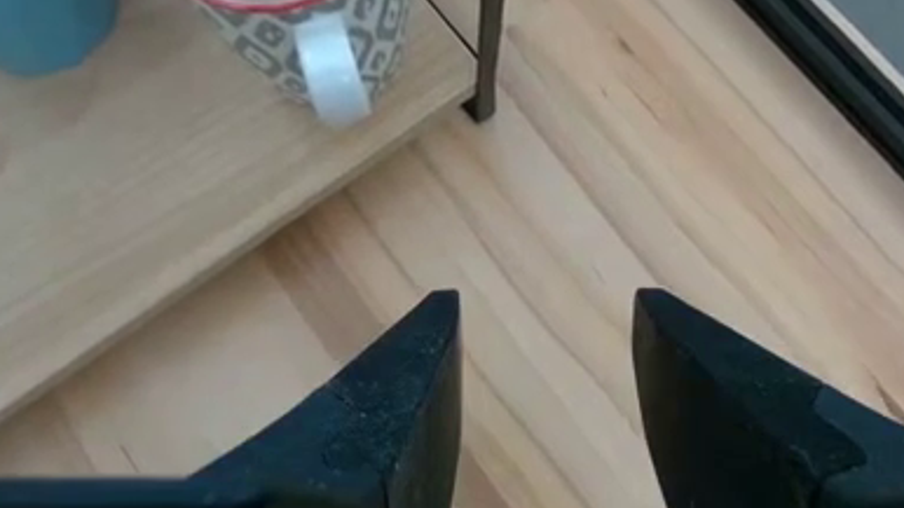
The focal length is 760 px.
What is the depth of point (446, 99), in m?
0.34
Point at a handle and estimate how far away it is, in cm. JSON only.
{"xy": [326, 52], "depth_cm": 24.1}
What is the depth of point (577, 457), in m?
0.34
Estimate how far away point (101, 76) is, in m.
0.35
